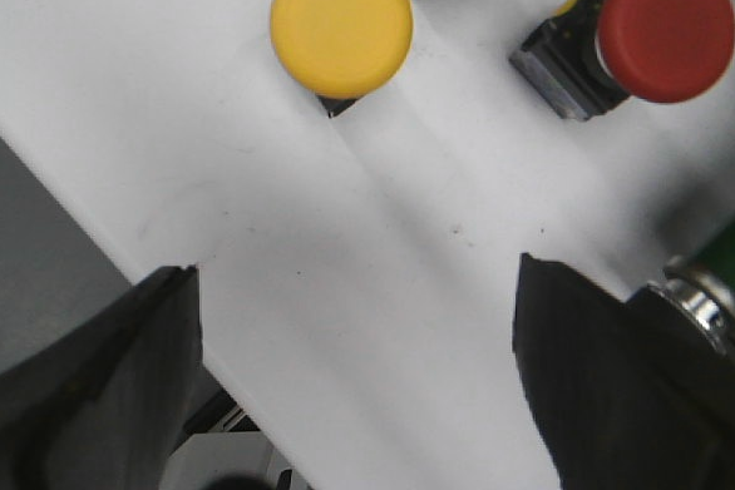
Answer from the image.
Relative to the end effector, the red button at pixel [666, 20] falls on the right.
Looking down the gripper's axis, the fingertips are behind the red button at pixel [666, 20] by 7.5 centimetres.
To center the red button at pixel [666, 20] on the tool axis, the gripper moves 8.6 centimetres right and 4.9 centimetres up.
